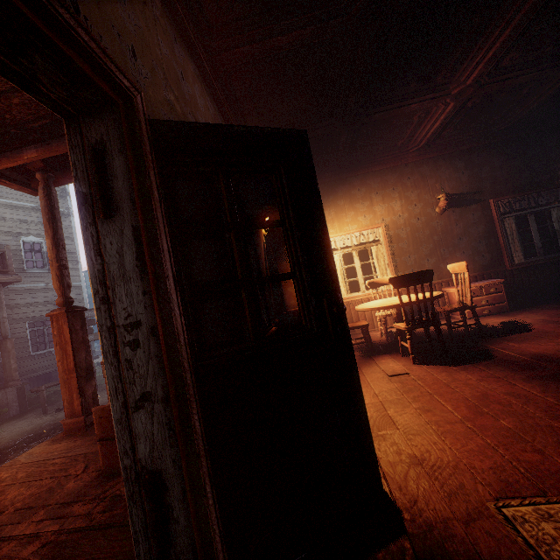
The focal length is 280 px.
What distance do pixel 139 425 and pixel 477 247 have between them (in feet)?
24.7

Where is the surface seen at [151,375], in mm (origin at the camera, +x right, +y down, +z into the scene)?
(-527, 394, 1151)

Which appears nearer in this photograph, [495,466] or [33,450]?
[495,466]

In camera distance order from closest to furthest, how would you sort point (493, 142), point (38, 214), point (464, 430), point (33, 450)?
1. point (464, 430)
2. point (33, 450)
3. point (493, 142)
4. point (38, 214)

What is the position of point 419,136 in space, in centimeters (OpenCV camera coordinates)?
(294, -302, 591)

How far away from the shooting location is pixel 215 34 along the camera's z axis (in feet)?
9.24

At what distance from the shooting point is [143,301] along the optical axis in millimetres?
1167

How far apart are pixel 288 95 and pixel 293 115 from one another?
45 cm

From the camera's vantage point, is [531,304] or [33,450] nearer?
[33,450]

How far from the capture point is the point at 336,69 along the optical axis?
11.8ft

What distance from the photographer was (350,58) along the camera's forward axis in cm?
346

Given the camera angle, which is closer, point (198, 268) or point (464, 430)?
point (198, 268)

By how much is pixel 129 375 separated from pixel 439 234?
280 inches

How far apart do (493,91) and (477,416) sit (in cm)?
543

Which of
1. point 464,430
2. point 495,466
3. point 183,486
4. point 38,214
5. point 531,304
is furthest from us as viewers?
point 38,214

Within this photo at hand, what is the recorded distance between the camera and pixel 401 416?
2461mm

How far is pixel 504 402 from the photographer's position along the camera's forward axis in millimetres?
2350

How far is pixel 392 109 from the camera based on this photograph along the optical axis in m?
4.73

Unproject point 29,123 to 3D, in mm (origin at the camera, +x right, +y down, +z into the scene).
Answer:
(-2981, -1858, 3330)

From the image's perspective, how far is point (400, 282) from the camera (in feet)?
12.3

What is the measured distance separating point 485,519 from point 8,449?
370 inches

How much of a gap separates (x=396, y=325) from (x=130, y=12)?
13.6 feet

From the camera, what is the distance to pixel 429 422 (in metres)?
2.29
